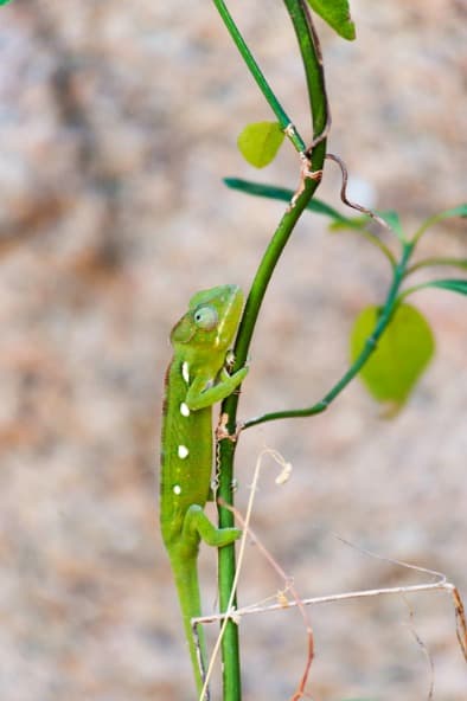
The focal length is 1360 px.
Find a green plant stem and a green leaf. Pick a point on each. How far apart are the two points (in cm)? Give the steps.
Green plant stem: at (358, 361), depth ≈ 49.4 cm
Green leaf: at (285, 197), depth ≈ 51.3 cm
Difference across the image ≈ 6.7 cm
Depth difference = 51.3 − 49.4 = 1.9 cm
Straight-line distance = √(difference across the image² + depth difference²) = √(6.7² + 1.9²) = 7.0 cm
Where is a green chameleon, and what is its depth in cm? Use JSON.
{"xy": [196, 438], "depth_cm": 44.7}
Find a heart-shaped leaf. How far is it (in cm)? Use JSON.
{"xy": [394, 352], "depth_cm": 54.4}
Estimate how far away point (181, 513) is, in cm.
45.1
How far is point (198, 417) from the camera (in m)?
0.447
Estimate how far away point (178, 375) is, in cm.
45.1
